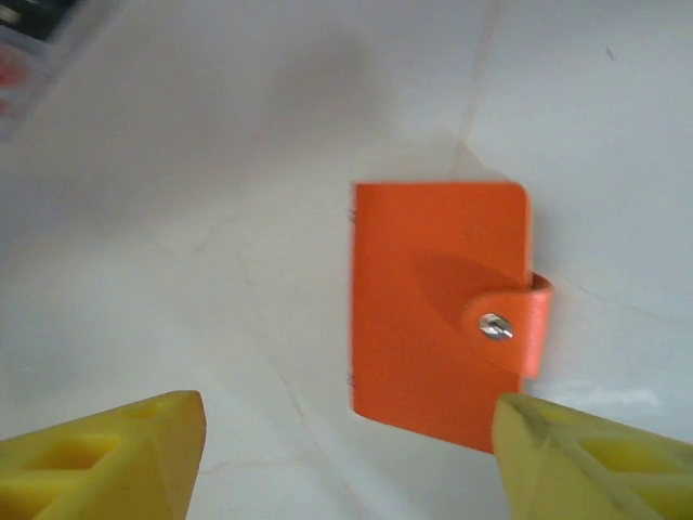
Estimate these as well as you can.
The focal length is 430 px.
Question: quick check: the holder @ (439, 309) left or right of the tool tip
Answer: Right

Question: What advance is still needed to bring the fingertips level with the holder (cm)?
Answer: Around 6.8 cm

